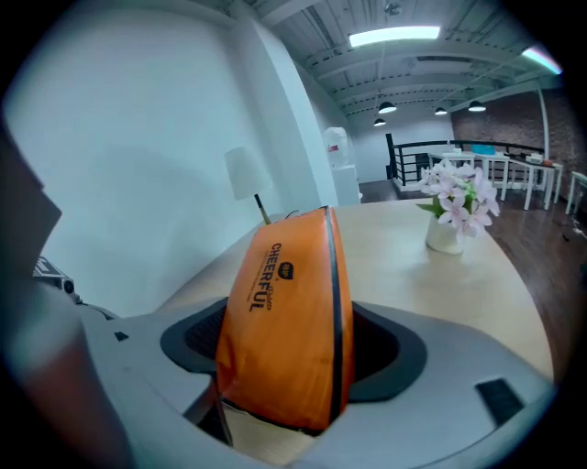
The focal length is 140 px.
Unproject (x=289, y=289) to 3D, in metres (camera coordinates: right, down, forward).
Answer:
(-0.002, 0.038, 0.091)

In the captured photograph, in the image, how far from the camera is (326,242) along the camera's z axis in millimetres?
102

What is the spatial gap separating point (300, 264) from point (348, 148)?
169.8 cm

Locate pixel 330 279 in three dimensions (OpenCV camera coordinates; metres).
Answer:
(0.024, 0.029, 0.084)

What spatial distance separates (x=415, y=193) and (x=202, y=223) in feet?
10.704

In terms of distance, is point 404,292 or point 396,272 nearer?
point 404,292

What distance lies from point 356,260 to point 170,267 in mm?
663

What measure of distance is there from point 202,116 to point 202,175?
33.3 centimetres

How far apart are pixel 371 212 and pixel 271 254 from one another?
54.2 cm

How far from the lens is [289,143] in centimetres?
89.3

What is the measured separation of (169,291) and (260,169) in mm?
601

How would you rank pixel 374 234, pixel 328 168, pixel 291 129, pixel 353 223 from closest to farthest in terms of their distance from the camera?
pixel 374 234
pixel 353 223
pixel 291 129
pixel 328 168

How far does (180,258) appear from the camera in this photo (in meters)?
0.477

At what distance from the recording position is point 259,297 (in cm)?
9.4

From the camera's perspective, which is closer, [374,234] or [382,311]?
[382,311]

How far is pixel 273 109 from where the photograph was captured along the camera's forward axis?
78.9 cm

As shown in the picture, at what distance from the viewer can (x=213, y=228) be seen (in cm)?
60.8

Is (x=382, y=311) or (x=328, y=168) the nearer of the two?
(x=382, y=311)

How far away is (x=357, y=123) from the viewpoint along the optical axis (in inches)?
149.70

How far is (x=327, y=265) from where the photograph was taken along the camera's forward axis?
3.57 inches

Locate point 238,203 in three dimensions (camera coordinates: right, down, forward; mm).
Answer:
(-300, -166, 731)

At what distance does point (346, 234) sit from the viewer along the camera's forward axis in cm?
44.5

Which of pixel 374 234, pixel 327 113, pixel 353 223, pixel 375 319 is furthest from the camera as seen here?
pixel 327 113
